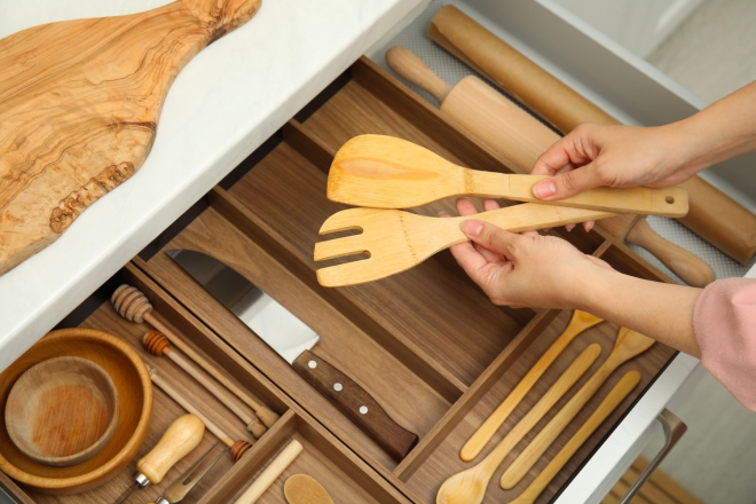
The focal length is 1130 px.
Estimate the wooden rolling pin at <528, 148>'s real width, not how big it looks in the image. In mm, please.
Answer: Probably around 52 millimeters.
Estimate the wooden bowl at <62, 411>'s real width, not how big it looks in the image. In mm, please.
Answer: Probably around 99 millimeters.
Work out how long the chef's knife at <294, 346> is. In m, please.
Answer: I'd guess 0.287 meters.
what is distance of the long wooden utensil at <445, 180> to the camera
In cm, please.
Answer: The camera is 98.6 centimeters from the long wooden utensil at <445, 180>.
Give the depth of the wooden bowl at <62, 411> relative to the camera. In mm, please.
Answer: It's about 966 millimeters away.
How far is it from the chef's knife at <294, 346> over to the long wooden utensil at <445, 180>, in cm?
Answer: Roughly 21.2 centimeters.
